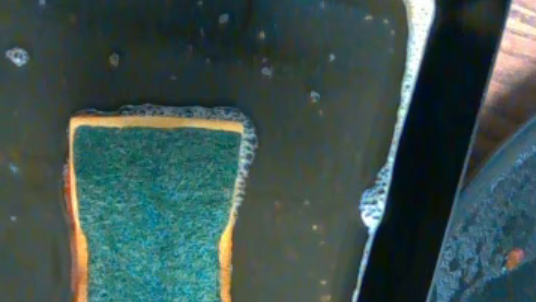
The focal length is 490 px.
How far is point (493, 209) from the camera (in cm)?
20.0
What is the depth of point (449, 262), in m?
0.199
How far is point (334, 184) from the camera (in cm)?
18.4
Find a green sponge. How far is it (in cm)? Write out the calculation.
Location: (161, 158)
Opposite edges: (74, 253), (230, 253)
Span in the image = 230 − 74 = 156 px
Actual span ≈ 4.8 cm
Distance from the camera = focal length × actual span / span in the image = 490 × 4.8 / 156 = 15.1 cm
